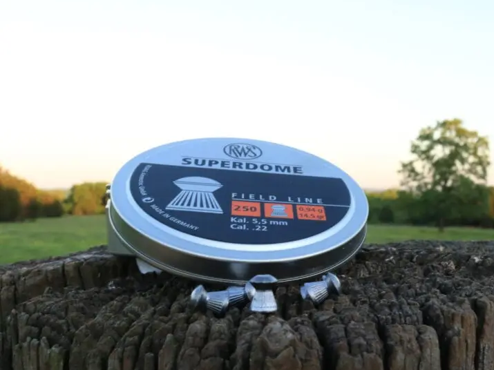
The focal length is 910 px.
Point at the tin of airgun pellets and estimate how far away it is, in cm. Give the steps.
Location: (235, 210)
Opposite edges: (106, 206), (367, 217)
Span in pixels = sqrt((367 - 106)**2 + (217 - 206)**2) = 261 px
Real span ~ 6.2 cm
Distance from the camera = focal length * real span / span in pixels = 910 * 6.2 / 261 = 21.6 cm
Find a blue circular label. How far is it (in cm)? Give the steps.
Location: (238, 201)
Opposite edges: (130, 191), (347, 210)
Span in pixels = sqrt((347 - 130)**2 + (210 - 191)**2) = 218 px
Real span ~ 5.2 cm
Distance from the camera = focal length * real span / span in pixels = 910 * 5.2 / 218 = 21.7 cm
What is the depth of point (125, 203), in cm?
21.3
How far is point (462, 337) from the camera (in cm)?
18.5
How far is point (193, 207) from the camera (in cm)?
21.2
